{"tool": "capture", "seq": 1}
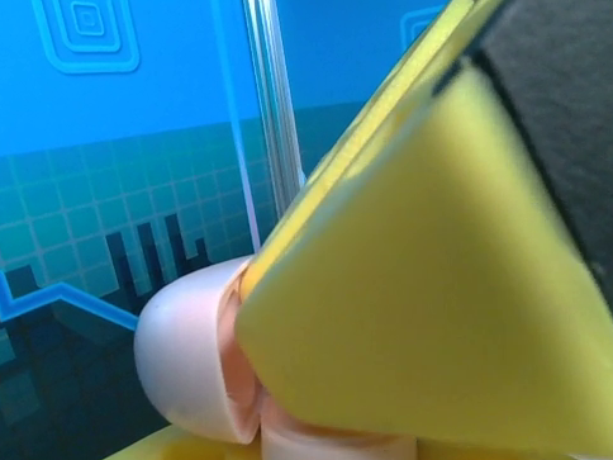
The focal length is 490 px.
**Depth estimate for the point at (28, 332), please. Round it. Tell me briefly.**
52 centimeters or so.

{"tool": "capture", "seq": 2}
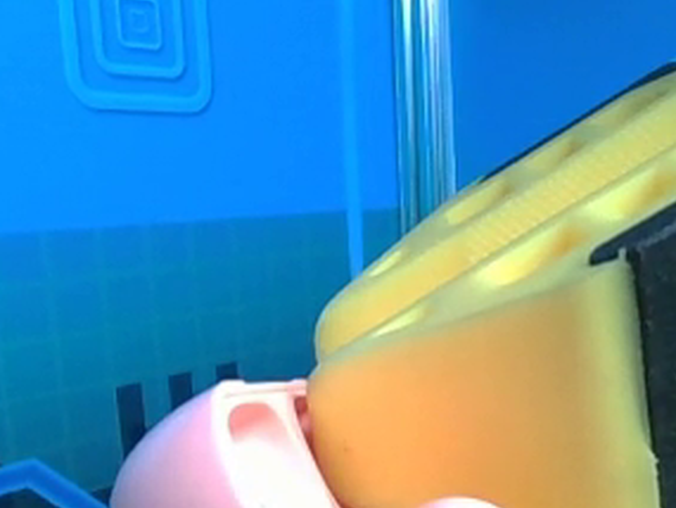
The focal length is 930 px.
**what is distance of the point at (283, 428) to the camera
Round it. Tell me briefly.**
9 centimeters or so.

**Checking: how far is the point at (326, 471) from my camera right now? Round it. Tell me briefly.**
10 centimeters, roughly.

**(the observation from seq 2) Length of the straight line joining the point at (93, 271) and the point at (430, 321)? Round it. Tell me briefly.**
I'd say 56 centimeters.

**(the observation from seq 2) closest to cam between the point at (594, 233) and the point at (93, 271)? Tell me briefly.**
The point at (594, 233).

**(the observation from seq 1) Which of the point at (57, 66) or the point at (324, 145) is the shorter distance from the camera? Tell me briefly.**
The closer one is the point at (57, 66).

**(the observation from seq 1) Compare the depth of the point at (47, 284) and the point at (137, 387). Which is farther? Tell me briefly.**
The point at (137, 387), I'd say.

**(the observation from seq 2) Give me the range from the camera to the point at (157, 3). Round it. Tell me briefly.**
Roughly 66 centimeters from the viewpoint.

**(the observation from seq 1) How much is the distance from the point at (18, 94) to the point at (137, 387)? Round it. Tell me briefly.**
It comes to 36 centimeters.

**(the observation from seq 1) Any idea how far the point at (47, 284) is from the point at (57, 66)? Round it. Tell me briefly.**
About 23 centimeters.

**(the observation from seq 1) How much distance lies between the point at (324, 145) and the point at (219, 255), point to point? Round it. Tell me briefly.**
Around 24 centimeters, point to point.

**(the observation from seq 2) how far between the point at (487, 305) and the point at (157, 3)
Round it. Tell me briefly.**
They're about 62 centimeters apart.

